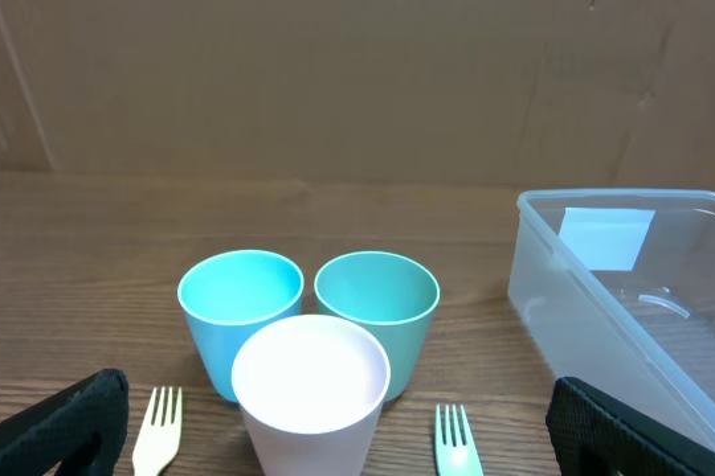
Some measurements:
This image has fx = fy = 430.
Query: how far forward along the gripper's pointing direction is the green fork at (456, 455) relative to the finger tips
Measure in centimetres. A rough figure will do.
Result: That'd be 10 cm.
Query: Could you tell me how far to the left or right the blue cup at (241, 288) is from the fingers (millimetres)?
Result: About 70 mm to the left, I think.
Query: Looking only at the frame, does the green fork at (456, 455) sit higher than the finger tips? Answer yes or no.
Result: No.
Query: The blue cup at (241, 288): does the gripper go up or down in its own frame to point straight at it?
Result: To aim directly at the blue cup at (241, 288), the end effector must shift, in its own frame, down.
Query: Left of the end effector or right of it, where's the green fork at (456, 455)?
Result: Hmm, right.
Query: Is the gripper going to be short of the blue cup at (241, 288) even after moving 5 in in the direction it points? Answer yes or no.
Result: yes
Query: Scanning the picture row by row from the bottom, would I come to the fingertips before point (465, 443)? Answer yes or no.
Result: No.
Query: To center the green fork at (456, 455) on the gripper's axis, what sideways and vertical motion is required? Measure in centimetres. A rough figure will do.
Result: You'd move 7 cm to the right and 16 cm down.
